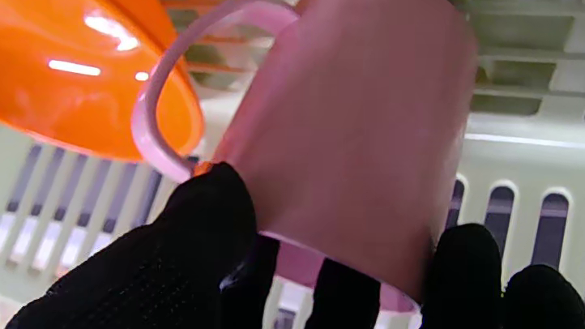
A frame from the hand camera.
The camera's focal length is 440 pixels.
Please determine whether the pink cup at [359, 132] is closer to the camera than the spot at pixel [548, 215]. Yes
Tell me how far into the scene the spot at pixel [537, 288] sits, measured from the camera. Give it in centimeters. Estimated at 10.3 centimeters.
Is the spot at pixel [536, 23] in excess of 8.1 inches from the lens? No
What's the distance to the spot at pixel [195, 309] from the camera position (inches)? Roughly 2.8 inches.
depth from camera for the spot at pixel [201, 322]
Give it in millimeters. About 71 millimeters.
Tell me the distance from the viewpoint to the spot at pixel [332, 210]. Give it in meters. About 0.106 meters.
